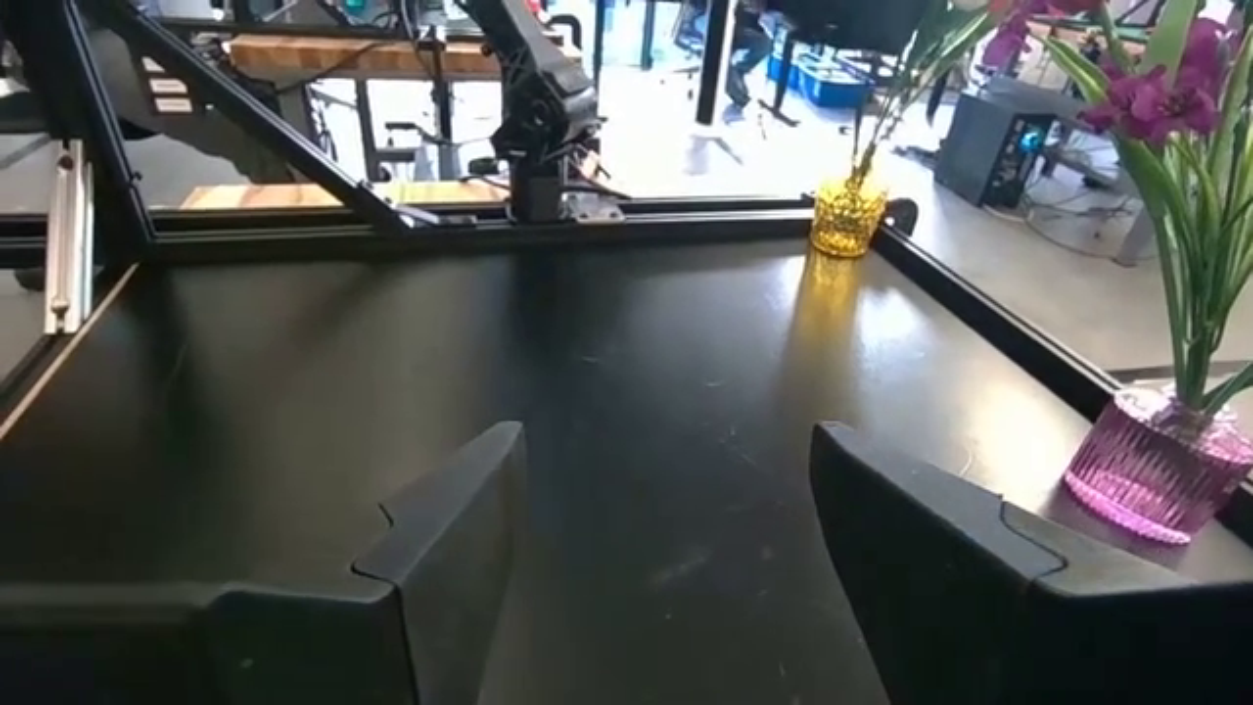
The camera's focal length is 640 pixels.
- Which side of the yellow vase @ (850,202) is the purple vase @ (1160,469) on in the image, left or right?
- right
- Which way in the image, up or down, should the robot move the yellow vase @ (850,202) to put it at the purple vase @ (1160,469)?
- down
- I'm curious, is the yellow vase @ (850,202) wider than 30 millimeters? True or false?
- true
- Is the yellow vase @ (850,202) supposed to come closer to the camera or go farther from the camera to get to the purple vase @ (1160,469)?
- closer
